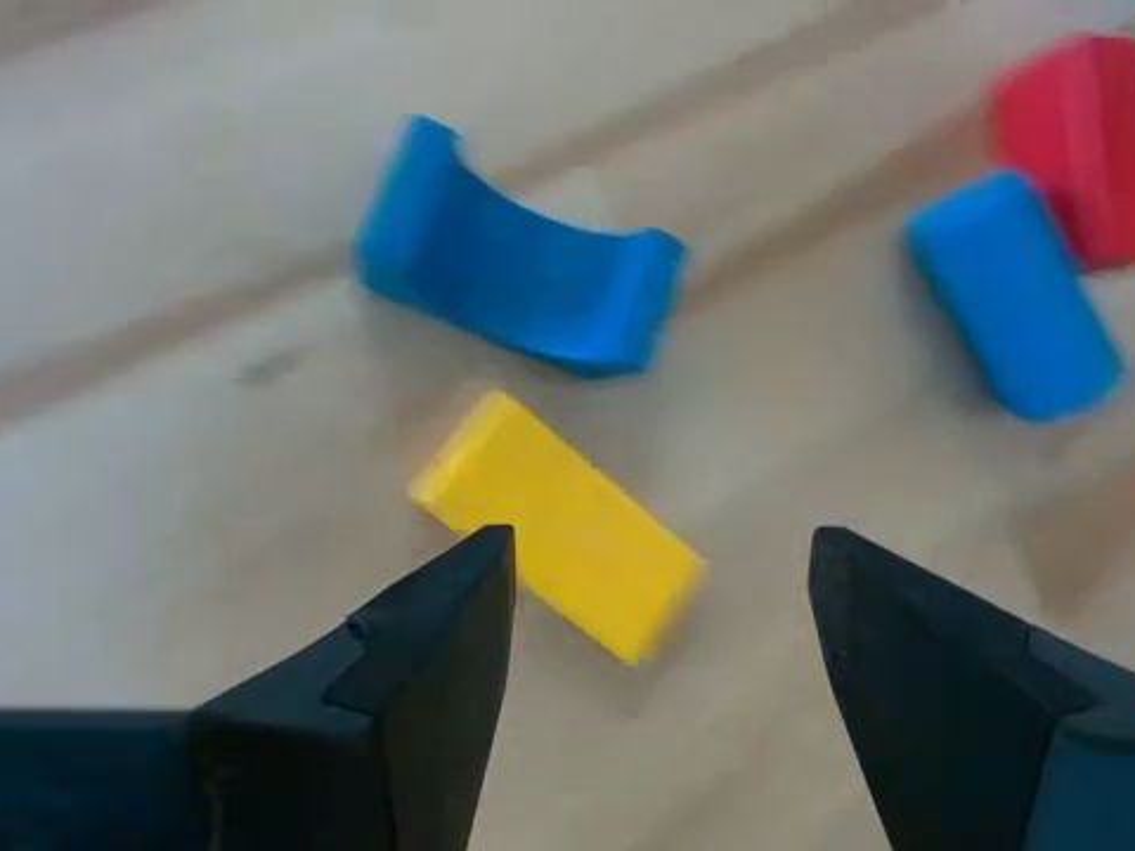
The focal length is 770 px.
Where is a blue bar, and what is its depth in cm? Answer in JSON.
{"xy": [1015, 296], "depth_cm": 19.8}
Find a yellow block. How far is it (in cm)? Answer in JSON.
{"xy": [554, 525], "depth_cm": 16.7}
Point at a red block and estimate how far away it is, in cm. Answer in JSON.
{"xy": [1084, 143], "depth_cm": 20.2}
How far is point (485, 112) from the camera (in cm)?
18.0
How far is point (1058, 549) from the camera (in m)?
0.233
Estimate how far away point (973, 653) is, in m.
0.070
